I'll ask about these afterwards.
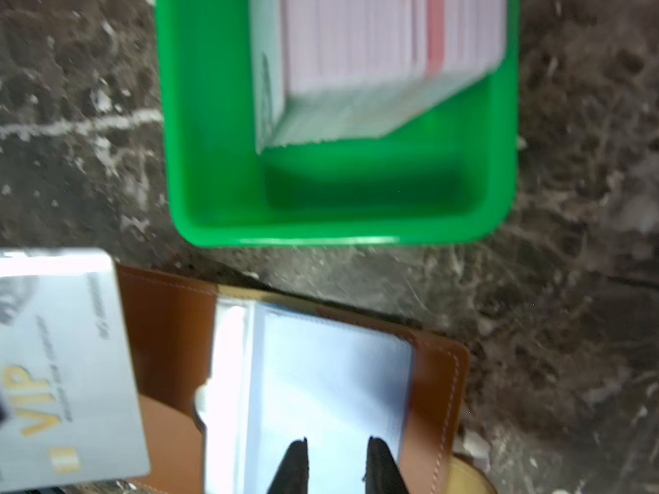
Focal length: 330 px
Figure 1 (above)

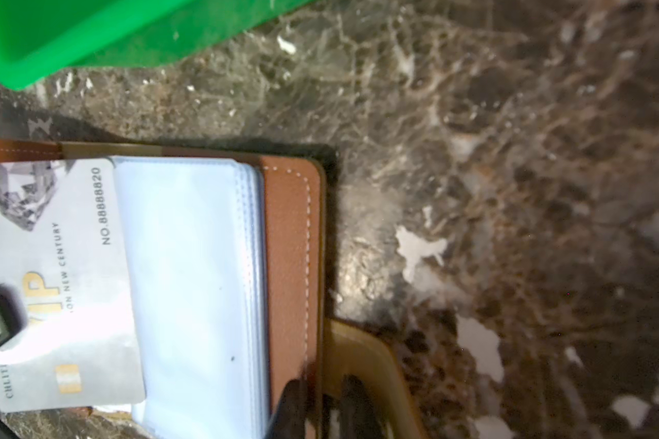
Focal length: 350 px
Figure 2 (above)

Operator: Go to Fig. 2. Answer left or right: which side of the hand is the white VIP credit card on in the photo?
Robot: left
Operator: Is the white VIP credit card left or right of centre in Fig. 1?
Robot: left
